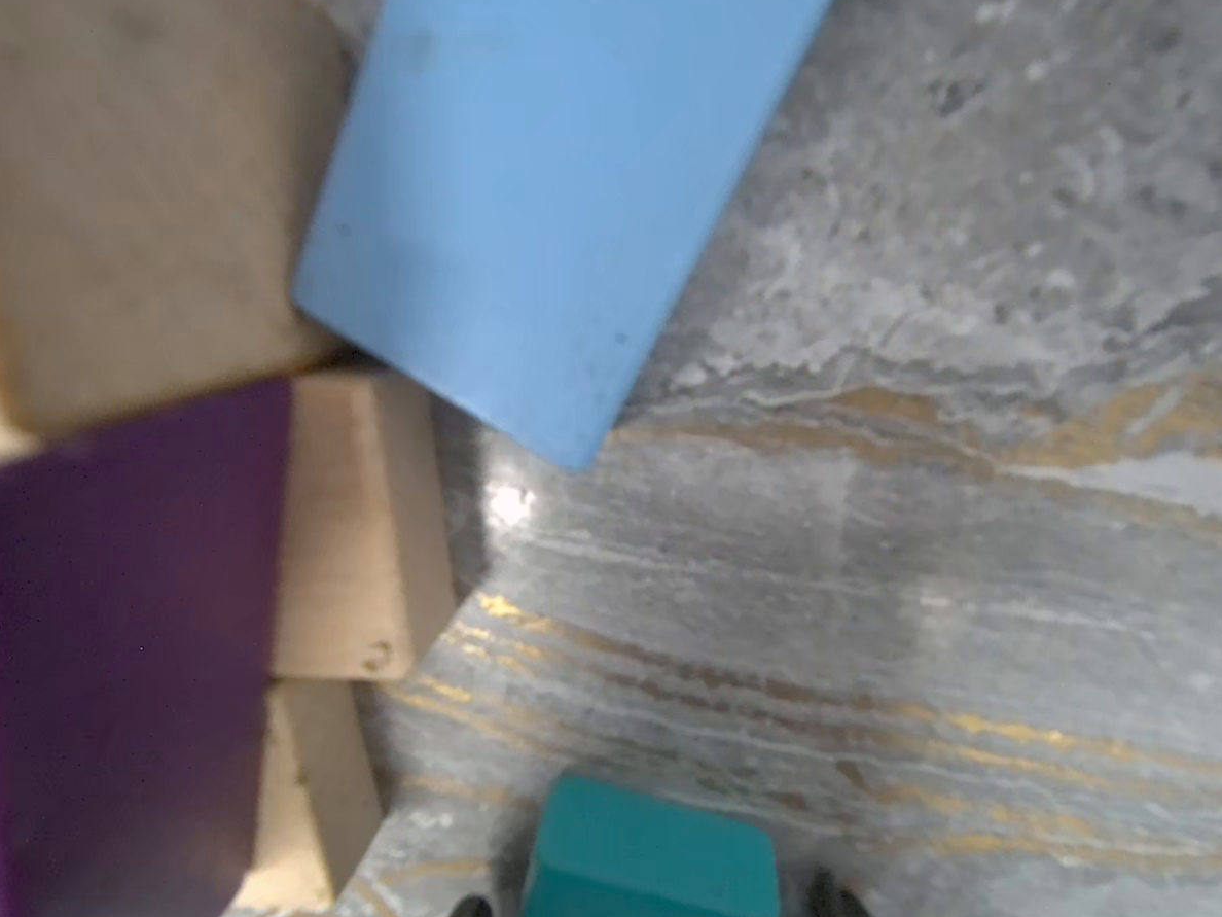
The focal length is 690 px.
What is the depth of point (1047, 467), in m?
0.072
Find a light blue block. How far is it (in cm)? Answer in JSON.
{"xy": [576, 73], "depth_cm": 5.4}
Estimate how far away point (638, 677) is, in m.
0.081
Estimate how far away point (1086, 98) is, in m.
0.061
